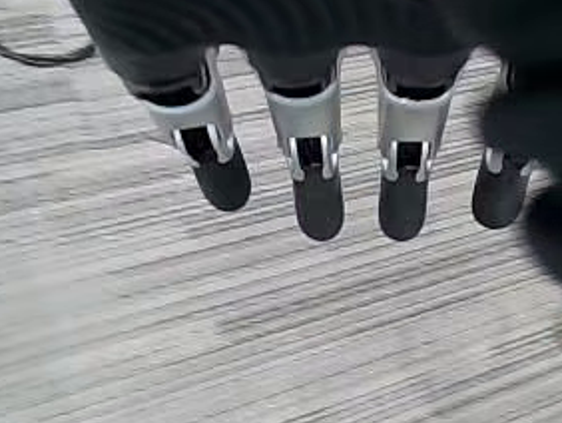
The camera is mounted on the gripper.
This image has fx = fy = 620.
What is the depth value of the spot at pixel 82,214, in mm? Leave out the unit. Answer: 616
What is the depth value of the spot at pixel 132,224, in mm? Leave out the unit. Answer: 618
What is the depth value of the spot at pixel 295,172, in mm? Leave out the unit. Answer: 179
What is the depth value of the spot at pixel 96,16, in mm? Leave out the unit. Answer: 91
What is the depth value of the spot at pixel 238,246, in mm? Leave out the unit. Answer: 624
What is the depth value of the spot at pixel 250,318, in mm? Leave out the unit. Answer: 600
